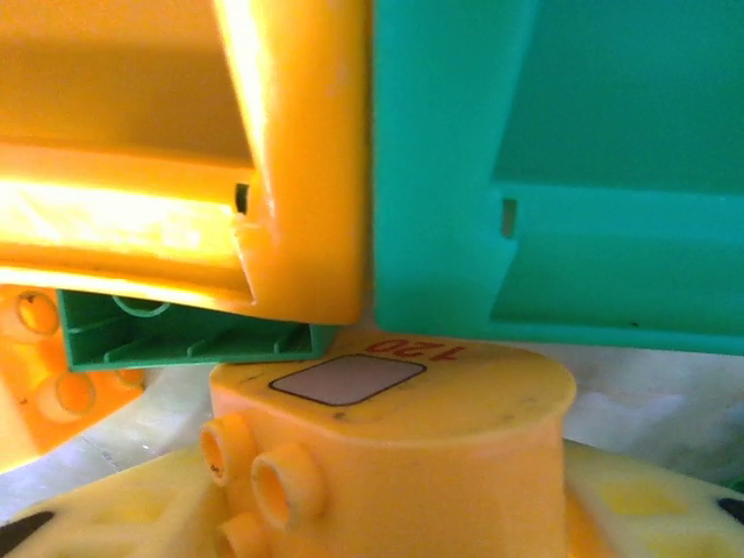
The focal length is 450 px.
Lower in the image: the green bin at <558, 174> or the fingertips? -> The fingertips.
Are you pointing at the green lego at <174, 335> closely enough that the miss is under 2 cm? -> No.
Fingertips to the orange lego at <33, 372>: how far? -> 6.7 cm.
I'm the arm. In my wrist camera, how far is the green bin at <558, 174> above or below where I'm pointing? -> Up by 6.2 cm.
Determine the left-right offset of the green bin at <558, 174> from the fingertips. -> Right by 1.8 cm.
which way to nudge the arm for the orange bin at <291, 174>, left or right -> Left.
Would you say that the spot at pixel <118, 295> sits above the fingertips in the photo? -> Yes.
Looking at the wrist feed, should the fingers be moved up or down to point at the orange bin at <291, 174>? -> Up.
